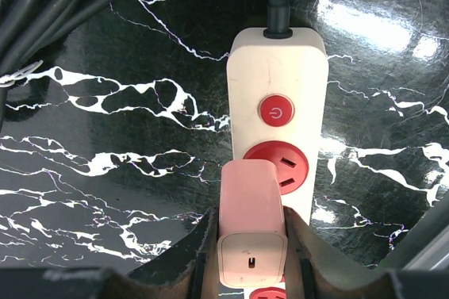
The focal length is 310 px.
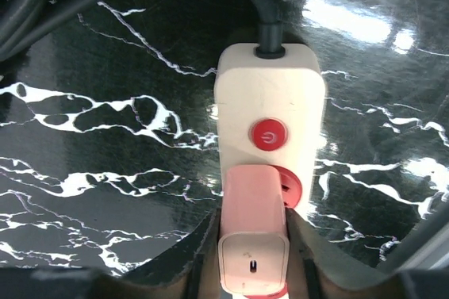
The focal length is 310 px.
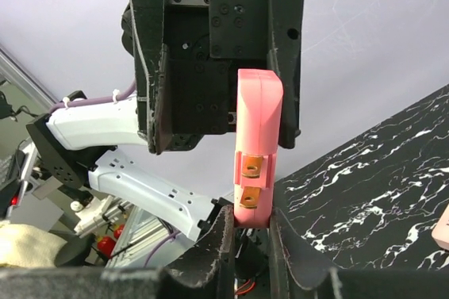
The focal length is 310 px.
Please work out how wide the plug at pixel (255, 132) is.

15 mm

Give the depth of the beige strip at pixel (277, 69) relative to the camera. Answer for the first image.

137 mm

